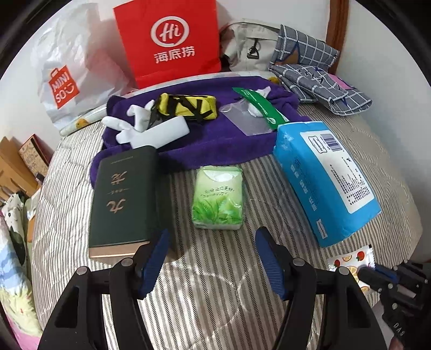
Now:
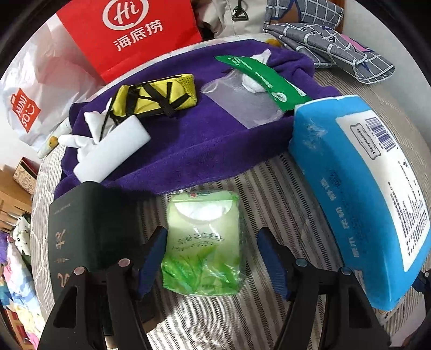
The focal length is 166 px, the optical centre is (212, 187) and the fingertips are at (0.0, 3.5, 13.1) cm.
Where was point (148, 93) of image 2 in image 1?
[185, 104]
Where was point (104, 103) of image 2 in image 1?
[144, 102]
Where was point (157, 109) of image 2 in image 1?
[191, 116]
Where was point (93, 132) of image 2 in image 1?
[137, 121]
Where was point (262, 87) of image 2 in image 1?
[261, 113]
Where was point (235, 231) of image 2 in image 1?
[240, 187]
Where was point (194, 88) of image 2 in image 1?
[215, 107]
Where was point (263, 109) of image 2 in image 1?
[259, 127]
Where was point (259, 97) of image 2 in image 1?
[258, 120]
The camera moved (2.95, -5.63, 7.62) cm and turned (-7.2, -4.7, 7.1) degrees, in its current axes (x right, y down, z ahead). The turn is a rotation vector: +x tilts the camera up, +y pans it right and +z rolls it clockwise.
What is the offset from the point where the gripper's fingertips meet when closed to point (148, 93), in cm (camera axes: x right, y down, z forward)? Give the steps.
Match in image 1: (185, 104)
Lens distortion: too large to triangulate
Depth by eye ≈ 16.6 cm
Right of the camera ≈ -7.8 cm
Down from the camera ≈ -11.3 cm
From the fingertips = (right, down, depth) − fingertips = (-7.8, -11.3, 16.6) − (0.0, 3.5, 13.1) = (-7.8, -14.8, 3.5) cm
Between the fingers? no
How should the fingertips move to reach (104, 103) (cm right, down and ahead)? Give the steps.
Match in image 1: (144, 102)
Lens distortion: too large to triangulate
Depth by eye ≈ 20.8 cm
Right of the camera ≈ -18.1 cm
Down from the camera ≈ -14.1 cm
From the fingertips = (right, down, depth) − fingertips = (-18.1, -14.1, 20.8) − (0.0, 3.5, 13.1) = (-18.1, -17.6, 7.7) cm
Between the fingers? no
